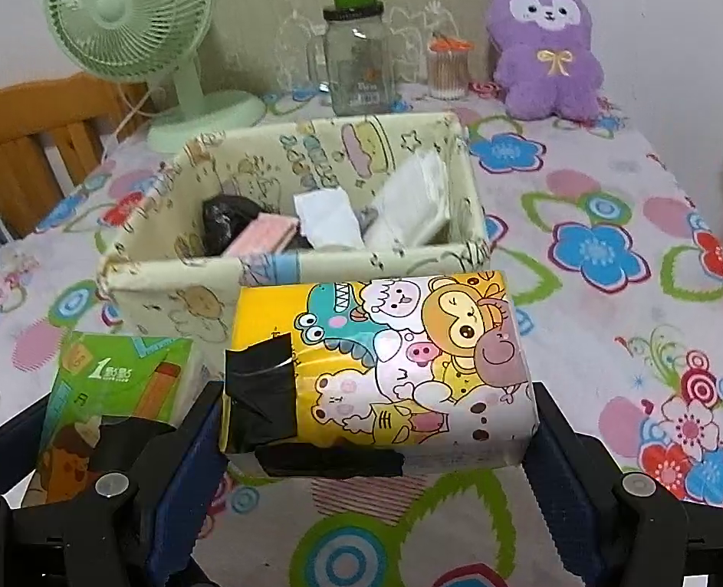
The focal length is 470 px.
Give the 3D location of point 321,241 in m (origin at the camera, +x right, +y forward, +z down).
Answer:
(-0.024, 0.278, -0.030)

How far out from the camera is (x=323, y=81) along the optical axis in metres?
0.658

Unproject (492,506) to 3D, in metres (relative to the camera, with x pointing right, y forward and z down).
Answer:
(0.062, 0.206, 0.103)

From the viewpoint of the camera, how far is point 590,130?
1.562ft

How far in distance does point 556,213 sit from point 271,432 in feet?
1.104

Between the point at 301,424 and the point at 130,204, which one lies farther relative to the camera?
the point at 130,204

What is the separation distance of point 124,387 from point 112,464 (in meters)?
0.024

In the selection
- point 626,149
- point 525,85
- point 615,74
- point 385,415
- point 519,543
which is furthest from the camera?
point 615,74

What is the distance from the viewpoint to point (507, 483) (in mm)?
213

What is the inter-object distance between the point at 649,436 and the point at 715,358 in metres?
0.084

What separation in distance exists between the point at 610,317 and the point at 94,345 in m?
0.287

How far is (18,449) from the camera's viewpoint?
117 mm

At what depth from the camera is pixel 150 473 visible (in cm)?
7.9

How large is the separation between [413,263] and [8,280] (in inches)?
17.18

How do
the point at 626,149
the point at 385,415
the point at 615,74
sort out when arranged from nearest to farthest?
the point at 385,415 → the point at 626,149 → the point at 615,74

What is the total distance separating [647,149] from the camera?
0.438 meters

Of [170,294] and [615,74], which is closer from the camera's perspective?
[170,294]

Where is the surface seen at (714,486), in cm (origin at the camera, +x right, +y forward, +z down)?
(18.4, 18.2, 10.5)

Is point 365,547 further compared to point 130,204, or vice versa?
point 130,204

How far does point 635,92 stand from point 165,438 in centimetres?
75.8

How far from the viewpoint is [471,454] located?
98 millimetres

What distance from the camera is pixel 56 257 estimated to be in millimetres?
414

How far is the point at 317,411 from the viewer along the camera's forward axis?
0.103 m
